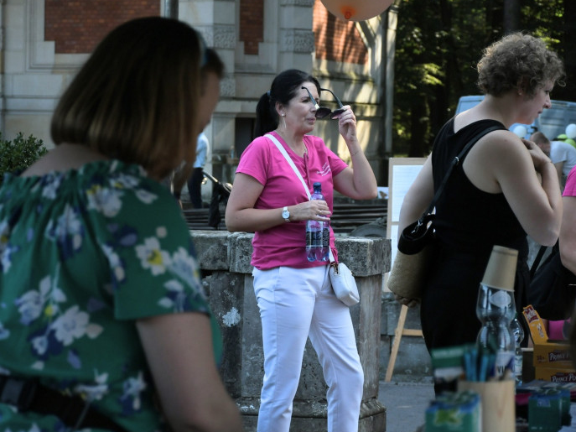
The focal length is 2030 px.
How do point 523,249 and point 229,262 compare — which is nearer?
point 523,249

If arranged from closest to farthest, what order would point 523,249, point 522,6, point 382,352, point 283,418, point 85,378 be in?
point 85,378 → point 523,249 → point 283,418 → point 382,352 → point 522,6

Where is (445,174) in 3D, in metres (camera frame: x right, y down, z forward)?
(0.57, -0.15, 7.38)

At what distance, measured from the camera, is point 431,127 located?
214 feet

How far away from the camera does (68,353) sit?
11.9 feet

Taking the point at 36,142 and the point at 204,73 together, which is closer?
the point at 204,73

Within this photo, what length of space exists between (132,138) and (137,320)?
0.41 m

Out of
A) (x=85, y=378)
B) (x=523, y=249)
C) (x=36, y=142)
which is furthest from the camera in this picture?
(x=36, y=142)

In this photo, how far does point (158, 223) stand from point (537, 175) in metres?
3.71

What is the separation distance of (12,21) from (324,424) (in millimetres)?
38931

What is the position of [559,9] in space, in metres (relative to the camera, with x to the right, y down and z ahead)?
(8.04, -6.10, 60.18)

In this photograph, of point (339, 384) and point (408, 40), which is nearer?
point (339, 384)

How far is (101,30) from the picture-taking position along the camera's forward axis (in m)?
49.0

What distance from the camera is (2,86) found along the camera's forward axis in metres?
48.9

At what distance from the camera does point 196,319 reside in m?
3.66

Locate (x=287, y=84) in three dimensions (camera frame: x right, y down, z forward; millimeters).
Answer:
(-4, -636, 9811)

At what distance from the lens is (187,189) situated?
43455 mm

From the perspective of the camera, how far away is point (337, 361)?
31.9 ft

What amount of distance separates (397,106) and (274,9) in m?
16.9

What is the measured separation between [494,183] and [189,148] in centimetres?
315

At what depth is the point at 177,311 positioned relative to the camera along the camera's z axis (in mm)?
3608

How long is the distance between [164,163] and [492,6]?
57405mm

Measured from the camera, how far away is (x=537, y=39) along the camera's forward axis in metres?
7.37
